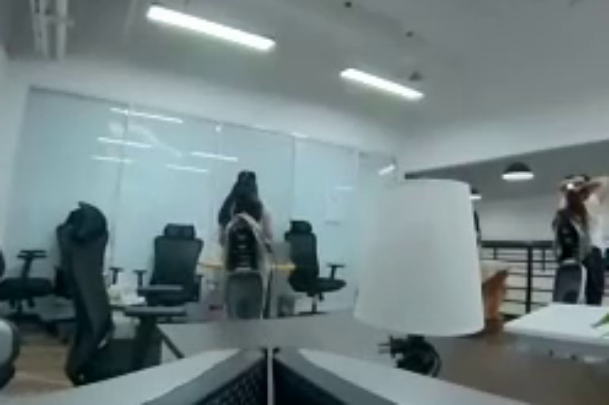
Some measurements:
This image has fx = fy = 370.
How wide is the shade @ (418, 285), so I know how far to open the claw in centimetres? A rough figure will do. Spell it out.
Thirteen centimetres
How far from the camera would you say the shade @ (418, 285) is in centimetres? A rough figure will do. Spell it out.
Thirty-eight centimetres
